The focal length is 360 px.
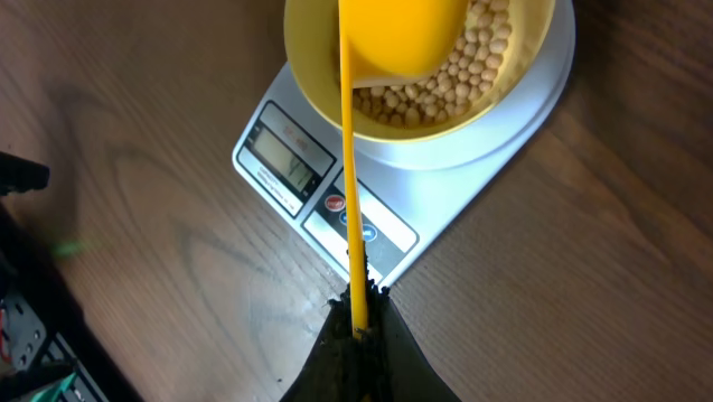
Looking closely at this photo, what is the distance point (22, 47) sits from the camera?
1.218 feet

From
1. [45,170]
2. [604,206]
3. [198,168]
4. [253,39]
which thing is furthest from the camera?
[198,168]

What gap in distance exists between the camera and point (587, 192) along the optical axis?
0.687ft

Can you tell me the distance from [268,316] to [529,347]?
0.19m

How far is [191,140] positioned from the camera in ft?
0.99

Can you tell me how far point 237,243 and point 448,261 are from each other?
166 mm

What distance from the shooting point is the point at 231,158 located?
0.29 metres

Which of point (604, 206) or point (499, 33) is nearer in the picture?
point (499, 33)

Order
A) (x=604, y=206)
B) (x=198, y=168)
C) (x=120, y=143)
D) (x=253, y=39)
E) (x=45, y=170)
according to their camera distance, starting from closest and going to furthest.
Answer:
(x=45, y=170) → (x=604, y=206) → (x=253, y=39) → (x=198, y=168) → (x=120, y=143)

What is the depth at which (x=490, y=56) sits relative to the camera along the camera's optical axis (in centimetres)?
17.9

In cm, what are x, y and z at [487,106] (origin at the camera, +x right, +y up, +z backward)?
(5.3, 3.8, -14.7)

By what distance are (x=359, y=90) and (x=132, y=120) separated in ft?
0.80

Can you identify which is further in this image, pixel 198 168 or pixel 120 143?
pixel 120 143

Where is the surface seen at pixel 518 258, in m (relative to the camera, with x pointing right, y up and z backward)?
(0.100, -0.035, -0.224)

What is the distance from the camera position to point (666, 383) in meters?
0.20

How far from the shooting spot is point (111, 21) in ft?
1.07

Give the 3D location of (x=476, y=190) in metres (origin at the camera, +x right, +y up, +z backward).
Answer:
(0.069, 0.006, -0.209)

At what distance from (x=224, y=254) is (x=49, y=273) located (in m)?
0.23

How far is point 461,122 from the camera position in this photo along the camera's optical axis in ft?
0.51

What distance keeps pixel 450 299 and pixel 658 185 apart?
0.437ft

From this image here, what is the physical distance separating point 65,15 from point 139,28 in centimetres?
10.0

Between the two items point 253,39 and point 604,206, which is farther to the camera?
point 253,39

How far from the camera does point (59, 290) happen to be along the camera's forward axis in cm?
37.4
